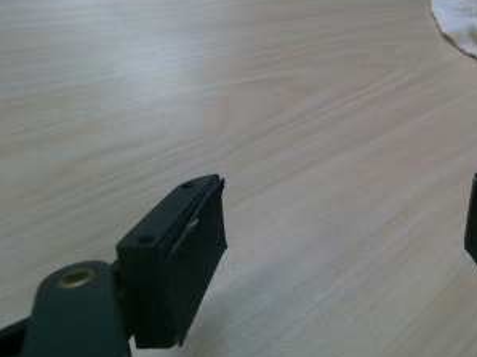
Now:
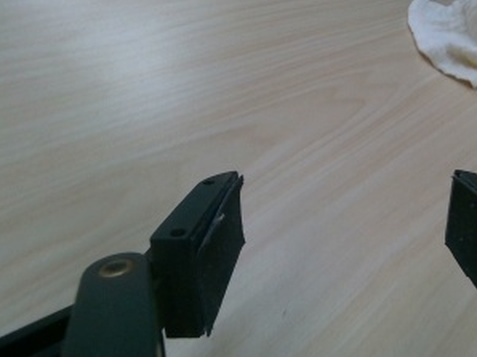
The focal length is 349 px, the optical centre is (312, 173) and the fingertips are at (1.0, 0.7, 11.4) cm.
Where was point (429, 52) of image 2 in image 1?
[452, 33]
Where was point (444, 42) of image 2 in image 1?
[466, 24]
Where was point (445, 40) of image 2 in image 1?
[468, 23]
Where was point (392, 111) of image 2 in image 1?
[417, 79]
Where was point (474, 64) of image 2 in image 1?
out of view
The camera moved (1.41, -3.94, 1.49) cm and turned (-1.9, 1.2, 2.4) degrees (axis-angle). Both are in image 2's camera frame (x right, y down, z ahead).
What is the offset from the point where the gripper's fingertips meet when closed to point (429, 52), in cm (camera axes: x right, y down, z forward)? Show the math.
Match in image 1: (452, 33)
Lens distortion: small
Without the rotation = (452, 33) rotated by (1.9, -1.2, -2.4) degrees = (439, 15)
Parallax in y = 15 - 52 = -37 px
Pixels from centre = 15 - 173 = -158 px
Depth = (focal length · move down - pixels from centre · move ahead) / parallax = (349 · (-3.94) - (-158) · 1.49) / (-37) = (-1375.06 - (-235.42)) / (-37) = -1139.64 / (-37) = 30.8 cm
Right of the camera = (x - centre x) · depth / focal length = (429 - 312) · 30.8 / 349 = 10.3 cm
Down from the camera = (y - centre y) · depth / focal length = (52 - 173) · 30.8 / 349 = -10.7 cm
From the fingertips = (right, down, depth) - fingertips = (10.3, -10.7, 30.8) - (1.0, 0.7, 11.4) = (9.3, -11.4, 19.4) cm
If I closed now, would that point be between the fingertips? no
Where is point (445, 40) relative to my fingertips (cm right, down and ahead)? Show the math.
Match in image 1: (468, 23)
Lens distortion: small
Without the rotation = (468, 23) rotated by (1.9, -1.2, -2.4) degrees = (455, 4)
Parallax in y = 4 - 40 = -36 px
Pixels from centre = 4 - 173 = -169 px
Depth = (focal length · move down - pixels from centre · move ahead) / parallax = (349 · (-3.94) - (-169) · 1.49) / (-36) = (-1375.06 - (-251.81)) / (-36) = -1123.25 / (-36) = 31.2 cm
Right of the camera = (x - centre x) · depth / focal length = (445 - 312) · 31.2 / 349 = 11.9 cm
Down from the camera = (y - centre y) · depth / focal length = (40 - 173) · 31.2 / 349 = -11.9 cm
From the fingertips = (right, down, depth) - fingertips = (11.9, -11.9, 31.2) - (1.0, 0.7, 11.4) = (10.9, -12.6, 19.8) cm
If I closed now, would that point be between the fingertips? no
